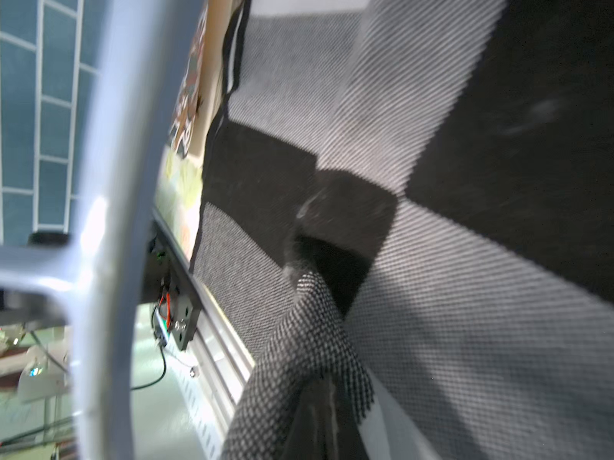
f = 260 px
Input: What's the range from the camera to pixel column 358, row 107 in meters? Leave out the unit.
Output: 0.127
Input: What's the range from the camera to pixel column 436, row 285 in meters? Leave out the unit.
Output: 0.100
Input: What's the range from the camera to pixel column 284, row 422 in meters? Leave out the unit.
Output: 0.079
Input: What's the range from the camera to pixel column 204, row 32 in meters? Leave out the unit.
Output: 0.251
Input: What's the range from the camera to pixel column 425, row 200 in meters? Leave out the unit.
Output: 0.104
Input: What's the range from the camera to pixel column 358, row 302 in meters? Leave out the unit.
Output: 0.127
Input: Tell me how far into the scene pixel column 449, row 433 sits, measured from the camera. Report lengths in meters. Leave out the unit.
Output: 0.093
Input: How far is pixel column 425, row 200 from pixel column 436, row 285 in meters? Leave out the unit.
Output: 0.032
